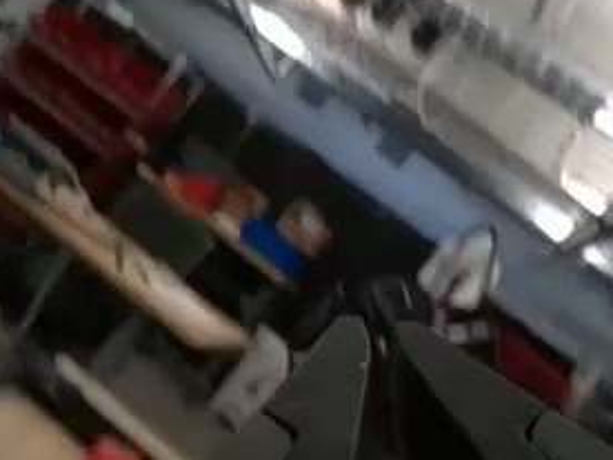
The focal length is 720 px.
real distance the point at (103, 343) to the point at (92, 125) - 2.18 meters
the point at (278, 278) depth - 4.42 meters
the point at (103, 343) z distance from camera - 2.72 meters
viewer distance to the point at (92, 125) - 4.52 meters
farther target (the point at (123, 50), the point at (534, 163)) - the point at (123, 50)
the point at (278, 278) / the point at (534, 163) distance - 1.67 meters
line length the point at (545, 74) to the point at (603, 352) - 2.04 meters
